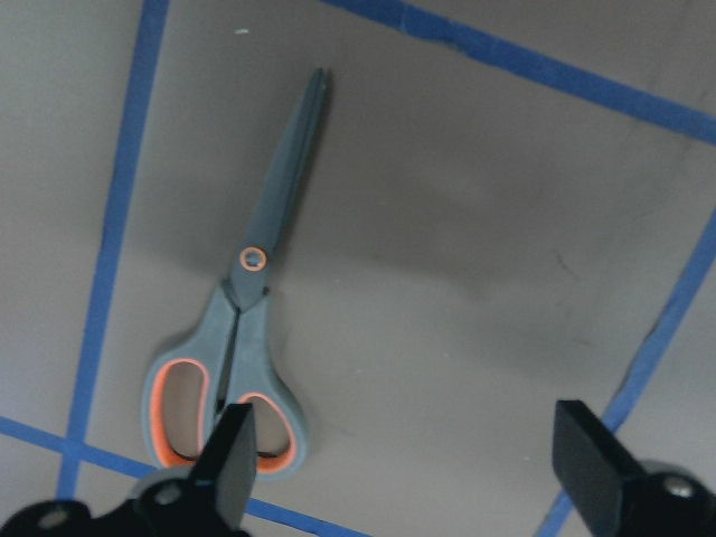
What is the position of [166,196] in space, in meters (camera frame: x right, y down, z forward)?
(-0.083, -0.030, 0.217)

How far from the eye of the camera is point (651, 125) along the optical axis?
0.646ft

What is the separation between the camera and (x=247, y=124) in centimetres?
20.8

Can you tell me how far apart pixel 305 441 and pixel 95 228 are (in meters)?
0.131

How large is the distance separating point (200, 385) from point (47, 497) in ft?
0.346

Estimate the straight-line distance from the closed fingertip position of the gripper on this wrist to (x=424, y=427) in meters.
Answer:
0.082

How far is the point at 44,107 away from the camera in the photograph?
0.208 meters

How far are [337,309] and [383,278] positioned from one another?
0.025 metres

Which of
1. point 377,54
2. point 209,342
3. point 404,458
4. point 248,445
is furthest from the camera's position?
point 404,458

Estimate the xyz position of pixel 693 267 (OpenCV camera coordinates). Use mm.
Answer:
(134, 0, 210)

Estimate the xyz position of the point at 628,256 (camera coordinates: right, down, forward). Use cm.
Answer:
(10.9, -0.4, 21.3)

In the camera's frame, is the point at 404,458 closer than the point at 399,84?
No

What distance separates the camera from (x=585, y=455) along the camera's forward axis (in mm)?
127

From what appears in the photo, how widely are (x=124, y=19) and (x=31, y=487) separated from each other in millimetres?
223

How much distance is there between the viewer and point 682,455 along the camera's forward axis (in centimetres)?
23.7

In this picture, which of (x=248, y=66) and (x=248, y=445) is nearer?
(x=248, y=445)

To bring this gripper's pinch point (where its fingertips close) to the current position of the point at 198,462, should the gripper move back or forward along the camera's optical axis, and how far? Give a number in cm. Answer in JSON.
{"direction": "back", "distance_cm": 4.3}

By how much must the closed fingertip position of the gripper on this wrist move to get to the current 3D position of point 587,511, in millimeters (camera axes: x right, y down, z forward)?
(43, 1, -34)

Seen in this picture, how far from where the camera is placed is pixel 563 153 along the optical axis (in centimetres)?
20.5

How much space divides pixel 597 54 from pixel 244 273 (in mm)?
161

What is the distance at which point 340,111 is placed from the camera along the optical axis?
0.675 ft

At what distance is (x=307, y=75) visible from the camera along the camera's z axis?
0.201 meters

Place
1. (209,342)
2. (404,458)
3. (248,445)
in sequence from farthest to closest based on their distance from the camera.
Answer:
(404,458), (209,342), (248,445)

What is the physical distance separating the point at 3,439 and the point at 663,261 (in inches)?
12.22

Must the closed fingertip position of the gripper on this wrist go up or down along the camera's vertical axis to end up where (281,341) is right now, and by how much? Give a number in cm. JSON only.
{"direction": "up", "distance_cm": 2.5}

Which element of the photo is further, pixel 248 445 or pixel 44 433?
pixel 44 433

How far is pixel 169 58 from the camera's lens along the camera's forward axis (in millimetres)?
204
